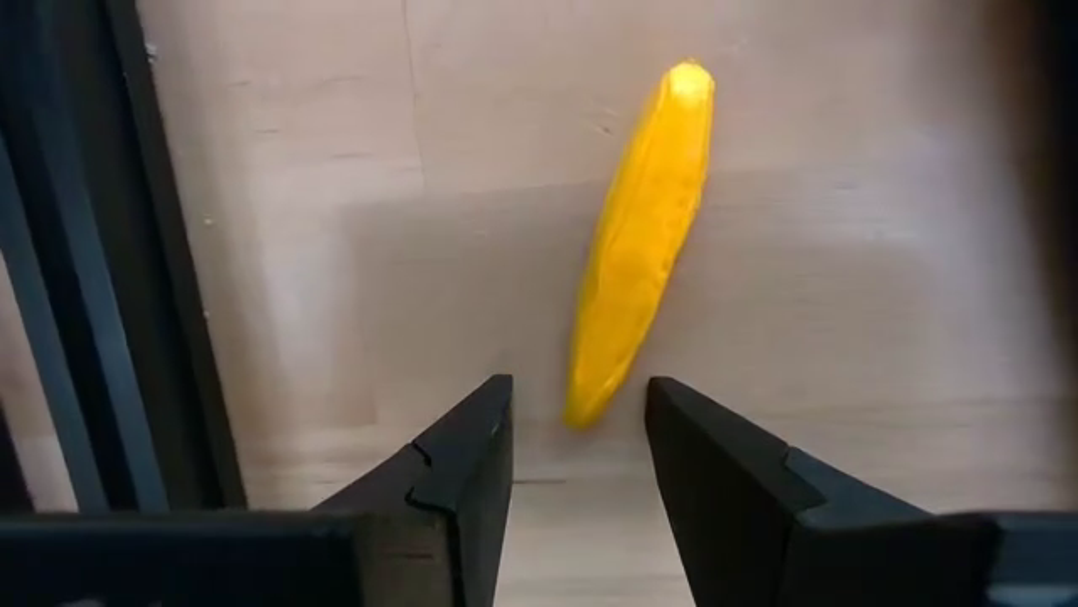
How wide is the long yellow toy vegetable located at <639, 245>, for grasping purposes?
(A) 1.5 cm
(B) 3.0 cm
(A) 1.5 cm
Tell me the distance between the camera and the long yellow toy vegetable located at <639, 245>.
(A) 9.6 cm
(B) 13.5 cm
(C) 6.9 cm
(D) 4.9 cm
(A) 9.6 cm
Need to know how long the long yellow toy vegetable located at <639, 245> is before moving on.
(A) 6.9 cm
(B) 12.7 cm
(A) 6.9 cm
